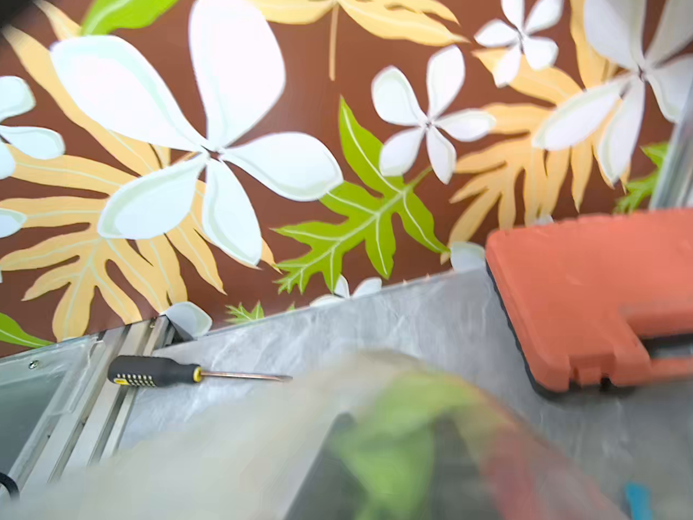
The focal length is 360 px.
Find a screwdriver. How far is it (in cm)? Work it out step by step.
Pixel: (134, 371)
Opposite edges: (108, 369), (290, 380)
Size in the image = √((290 - 108)² + (380 - 369)²) = 182 px
True size ≈ 19.1 cm
Depth = focal length × true size / size in the image = 360 × 19.1 / 182 = 37.8 cm
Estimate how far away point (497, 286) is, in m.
0.418
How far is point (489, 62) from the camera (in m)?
0.395
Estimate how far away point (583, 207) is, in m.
0.540
